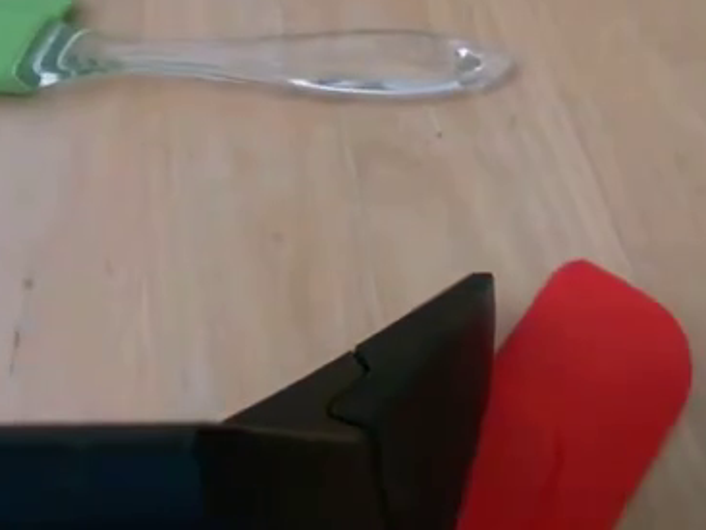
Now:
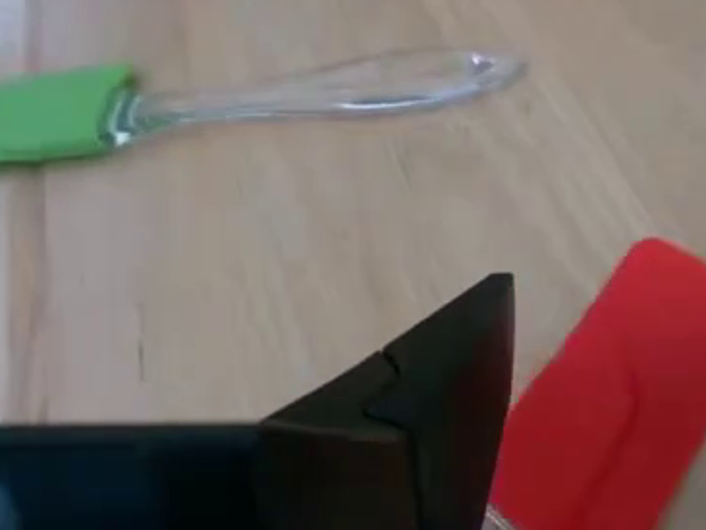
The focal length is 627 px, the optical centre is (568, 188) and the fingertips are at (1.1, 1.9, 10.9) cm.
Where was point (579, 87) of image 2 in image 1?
[574, 103]
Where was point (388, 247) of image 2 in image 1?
[322, 257]
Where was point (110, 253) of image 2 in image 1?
[3, 215]
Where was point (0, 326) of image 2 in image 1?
out of view
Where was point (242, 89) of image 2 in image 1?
[196, 45]
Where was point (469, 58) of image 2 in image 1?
[456, 51]
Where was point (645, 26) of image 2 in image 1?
[660, 43]
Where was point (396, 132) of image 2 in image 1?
[358, 123]
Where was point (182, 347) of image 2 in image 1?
[61, 344]
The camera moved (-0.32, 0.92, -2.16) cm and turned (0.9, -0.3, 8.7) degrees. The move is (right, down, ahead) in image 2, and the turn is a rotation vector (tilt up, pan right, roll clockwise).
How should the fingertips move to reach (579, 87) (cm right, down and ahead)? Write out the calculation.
Same point in image 1: (574, 103)
Lens distortion: small
With the camera's turn undone = (574, 103) rotated by (-0.9, 0.3, -8.7) degrees = (565, 113)
Disparity in y = 113 - 87 = 26 px
Pixels from centre = 113 - 188 = -75 px
Depth = (focal length * move down - pixels from centre * move ahead) / disparity = (627 * 0.92 - (-75) * (-2.16)) / 26 = (576.84 - 162) / 26 = 414.84 / 26 = 16.0 cm
Right of the camera = (x - centre x) * depth / focal length = (579 - 568) * 16.0 / 627 = 0.3 cm
Down from the camera = (y - centre y) * depth / focal length = (87 - 188) * 16.0 / 627 = -2.6 cm
From the fingertips = (right, down, depth) - fingertips = (0.3, -2.6, 16.0) - (1.1, 1.9, 10.9) = (-0.8, -4.5, 5.1) cm
Is that point where the fingertips would close? no
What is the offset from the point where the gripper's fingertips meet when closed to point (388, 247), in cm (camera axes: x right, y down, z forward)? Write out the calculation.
Same point in image 1: (322, 257)
Lens distortion: small
With the camera's turn undone = (322, 257) rotated by (-0.9, 0.3, -8.7) degrees = (339, 303)
Disparity in y = 303 - 247 = 56 px
Pixels from centre = 303 - 188 = 115 px
Depth = (focal length * move down - pixels from centre * move ahead) / disparity = (627 * 0.92 - 115 * (-2.16)) / 56 = (576.84 - (-248.4)) / 56 = 825.24 / 56 = 14.7 cm
Right of the camera = (x - centre x) * depth / focal length = (388 - 568) * 14.7 / 627 = -4.2 cm
Down from the camera = (y - centre y) * depth / focal length = (247 - 188) * 14.7 / 627 = 1.4 cm
From the fingertips = (right, down, depth) - fingertips = (-4.2, 1.4, 14.7) - (1.1, 1.9, 10.9) = (-5.3, -0.5, 3.8) cm
Is that point where the fingertips would close? no
